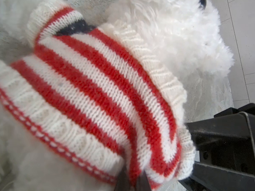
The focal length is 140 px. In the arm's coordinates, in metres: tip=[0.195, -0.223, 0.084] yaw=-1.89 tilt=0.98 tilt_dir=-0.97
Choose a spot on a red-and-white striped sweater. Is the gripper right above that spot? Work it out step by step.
Red-and-white striped sweater: at (94, 88)
Where the gripper would land: (130, 173)
Gap right in the picture ≈ -0.033 m
Gap up in the picture ≈ 0.047 m
Picture right, in the arm's axes = (cos(yaw), sin(yaw)) = (cos(-1.89), sin(-1.89)) = (-0.314, -0.949)
Picture up, in the arm's axes = (-sin(yaw), cos(yaw)) = (0.949, -0.314)
Move = gap right × picture right + gap up × picture up = -0.033 × (-0.314, -0.949) + 0.047 × (0.949, -0.314) = (0.055, 0.017) m
Goal = tip + move = (0.195, -0.223) + (0.055, 0.017) = (0.250, -0.206) m
Length of the move = √(0.055² + 0.017²) = 0.058 m
Lined up (within 0.02 m)? 0.058 ≥ 0.02, so no
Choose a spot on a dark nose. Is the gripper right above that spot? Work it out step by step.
Dark nose: at (202, 0)
Where the gripper would land: (130, 173)
Gap right in the picture ≈ 0.050 m
Gap up in the picture ≈ 0.133 m
Picture right, in the arm's axes = (cos(yaw), sin(yaw)) = (cos(-1.89), sin(-1.89)) = (-0.314, -0.949)
Picture up, in the arm's axes = (-sin(yaw), cos(yaw)) = (0.949, -0.314)
Move = gap right × picture right + gap up × picture up = 0.050 × (-0.314, -0.949) + 0.133 × (0.949, -0.314) = (0.111, -0.089) m
Goal = tip + move = (0.195, -0.223) + (0.111, -0.089) = (0.306, -0.312) m
Length of the move = √(0.111² + (-0.089)²) = 0.142 m
Lined up (within 0.02 m)? 0.142 ≥ 0.02, so no
